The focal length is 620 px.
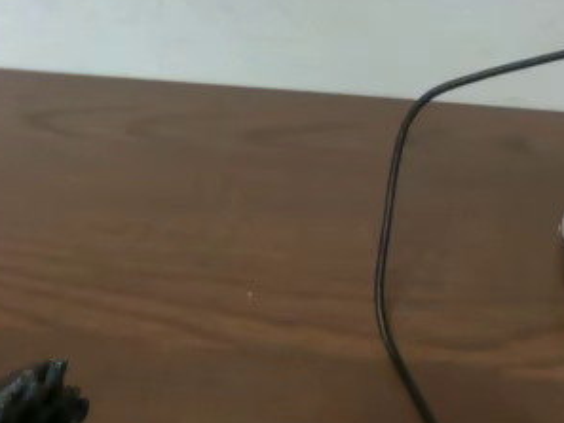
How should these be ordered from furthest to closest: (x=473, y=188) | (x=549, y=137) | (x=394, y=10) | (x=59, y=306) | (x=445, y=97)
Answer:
(x=445, y=97) → (x=394, y=10) → (x=549, y=137) → (x=473, y=188) → (x=59, y=306)

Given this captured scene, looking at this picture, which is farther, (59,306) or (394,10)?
(394,10)

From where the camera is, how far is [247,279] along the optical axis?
1.234 feet

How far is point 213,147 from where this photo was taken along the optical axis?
520mm

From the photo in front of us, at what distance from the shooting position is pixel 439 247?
1.295 feet

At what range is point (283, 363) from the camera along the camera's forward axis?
0.320m

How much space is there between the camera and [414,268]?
1.244ft

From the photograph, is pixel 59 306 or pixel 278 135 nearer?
pixel 59 306

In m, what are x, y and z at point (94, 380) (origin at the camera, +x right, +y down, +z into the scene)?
(-0.090, 0.082, 0.317)

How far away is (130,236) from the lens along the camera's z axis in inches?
16.47

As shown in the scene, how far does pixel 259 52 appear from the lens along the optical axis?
1.979 feet

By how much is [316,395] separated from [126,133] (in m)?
0.323

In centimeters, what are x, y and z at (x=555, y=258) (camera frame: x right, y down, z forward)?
(17.8, 3.1, 38.2)

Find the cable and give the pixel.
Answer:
[380,291]

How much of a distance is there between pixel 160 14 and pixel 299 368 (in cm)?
40.9

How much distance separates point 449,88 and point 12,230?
38.8cm

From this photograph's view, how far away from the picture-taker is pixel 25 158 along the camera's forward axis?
512mm

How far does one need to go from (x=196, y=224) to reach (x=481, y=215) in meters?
0.197
